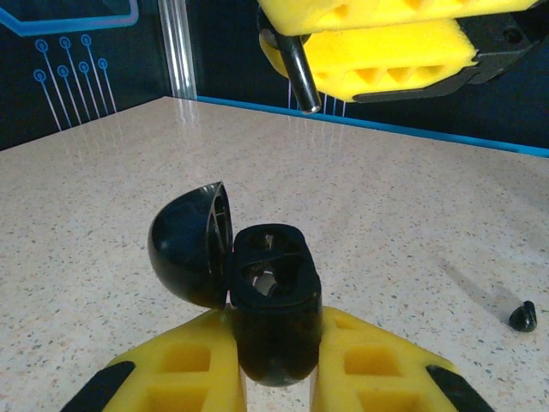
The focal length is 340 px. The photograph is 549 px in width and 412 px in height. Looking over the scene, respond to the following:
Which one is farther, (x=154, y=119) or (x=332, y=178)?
(x=154, y=119)

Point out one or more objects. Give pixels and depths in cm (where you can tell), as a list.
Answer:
- charging case (273,293)
- silver stem (302,69): 8.3 cm

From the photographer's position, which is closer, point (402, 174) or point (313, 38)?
point (313, 38)

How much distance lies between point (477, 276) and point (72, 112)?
0.614 m

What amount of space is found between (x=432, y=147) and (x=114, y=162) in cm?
43.8

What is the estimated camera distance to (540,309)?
0.753 ft

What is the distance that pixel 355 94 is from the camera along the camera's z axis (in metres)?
0.114

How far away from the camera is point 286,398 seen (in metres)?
0.181

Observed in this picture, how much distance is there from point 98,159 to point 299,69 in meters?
0.439

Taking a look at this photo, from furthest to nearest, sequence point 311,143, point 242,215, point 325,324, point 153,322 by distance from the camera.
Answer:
point 311,143
point 242,215
point 153,322
point 325,324

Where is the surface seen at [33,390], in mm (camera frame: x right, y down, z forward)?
(-135, 104, 185)

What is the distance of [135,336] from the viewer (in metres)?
0.215

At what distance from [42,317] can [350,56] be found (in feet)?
0.835

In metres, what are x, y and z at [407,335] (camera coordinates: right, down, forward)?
(0.086, 0.083, 0.213)

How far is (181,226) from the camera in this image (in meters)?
0.069

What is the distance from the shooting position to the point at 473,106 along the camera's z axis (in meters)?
0.505

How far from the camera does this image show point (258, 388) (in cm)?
18.6

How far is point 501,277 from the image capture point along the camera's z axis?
255 mm
